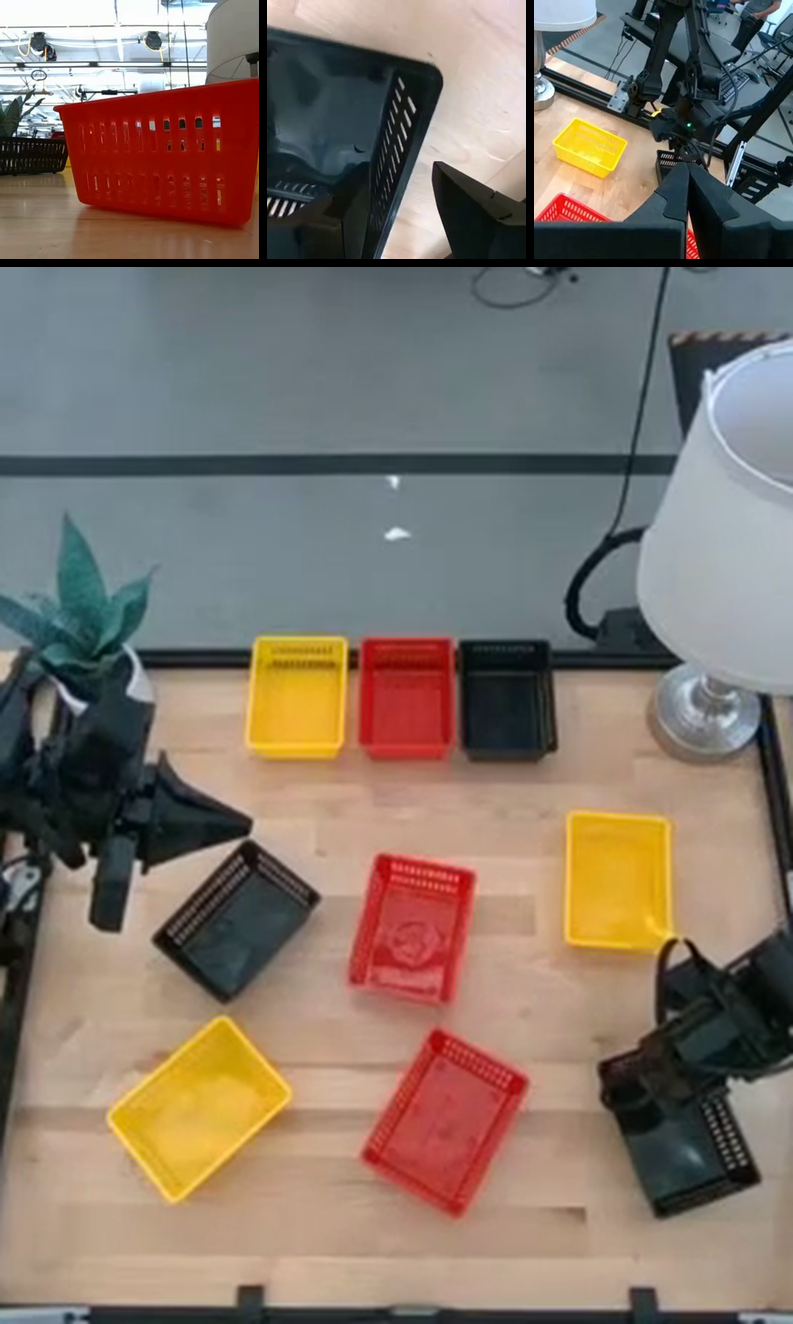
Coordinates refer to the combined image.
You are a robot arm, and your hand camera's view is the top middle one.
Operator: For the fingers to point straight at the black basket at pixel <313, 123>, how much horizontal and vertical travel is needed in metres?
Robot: Left: 0.055 metres, then up: 0.005 metres
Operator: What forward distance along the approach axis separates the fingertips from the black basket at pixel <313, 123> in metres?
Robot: 0.054 metres
